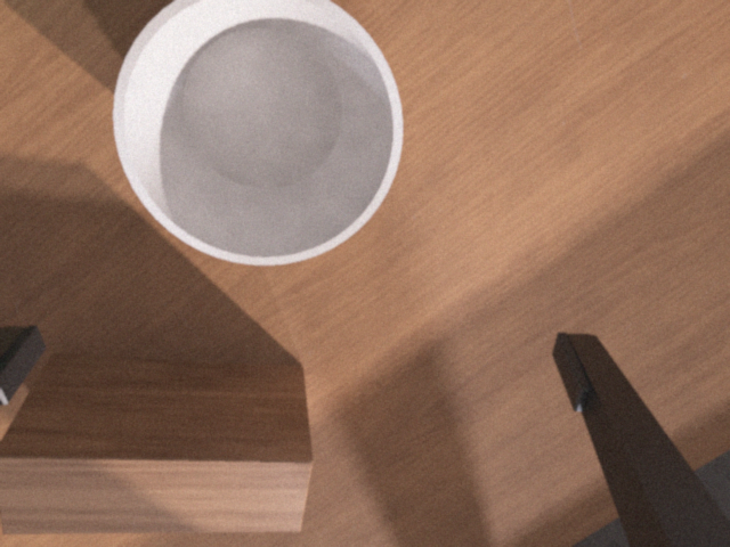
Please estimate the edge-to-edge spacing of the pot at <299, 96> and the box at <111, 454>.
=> 8cm
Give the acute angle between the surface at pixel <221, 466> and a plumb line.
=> 88 degrees
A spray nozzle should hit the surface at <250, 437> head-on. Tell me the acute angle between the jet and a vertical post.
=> 90 degrees
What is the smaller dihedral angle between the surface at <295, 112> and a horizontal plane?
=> 0 degrees
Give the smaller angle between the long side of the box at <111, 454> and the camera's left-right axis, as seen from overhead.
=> 10 degrees
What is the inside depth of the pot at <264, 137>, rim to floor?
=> 5cm
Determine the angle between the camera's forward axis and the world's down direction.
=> 28 degrees
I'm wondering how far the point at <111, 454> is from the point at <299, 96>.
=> 17cm
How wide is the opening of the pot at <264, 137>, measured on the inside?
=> 9cm
